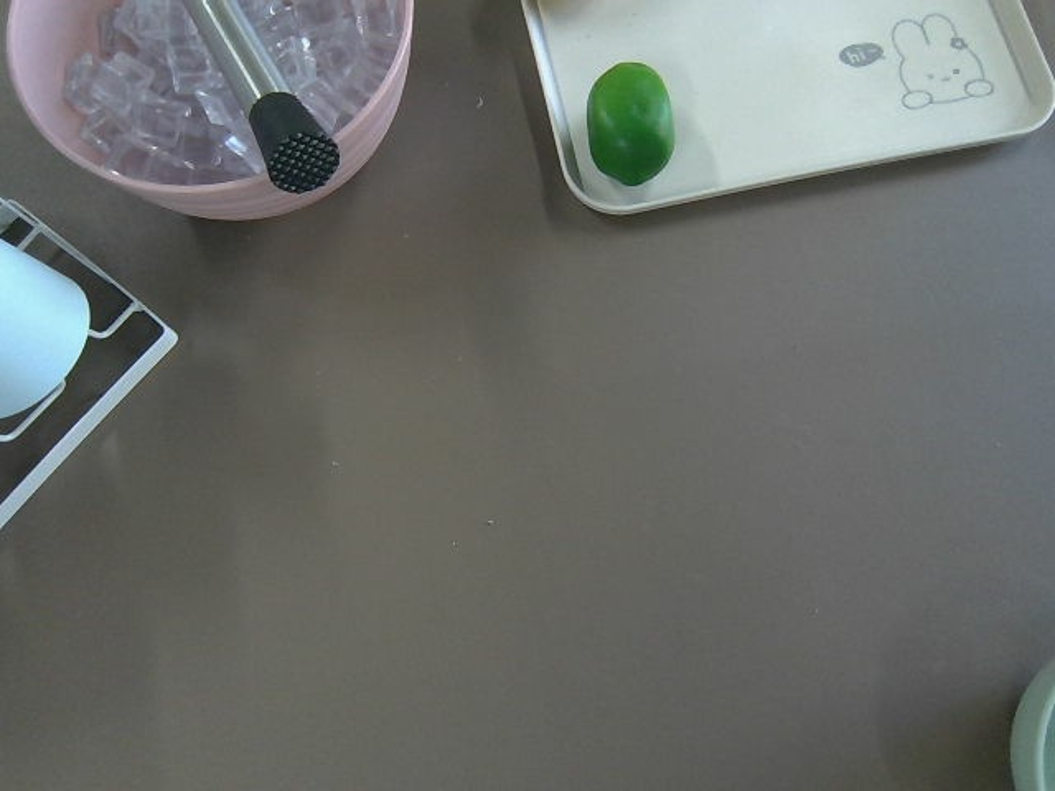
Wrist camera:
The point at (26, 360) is 4.0 inches above the table.
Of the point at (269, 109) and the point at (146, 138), the point at (146, 138) is lower.
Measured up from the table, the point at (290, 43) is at 2.3 inches.
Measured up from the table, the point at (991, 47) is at 0.0 inches.
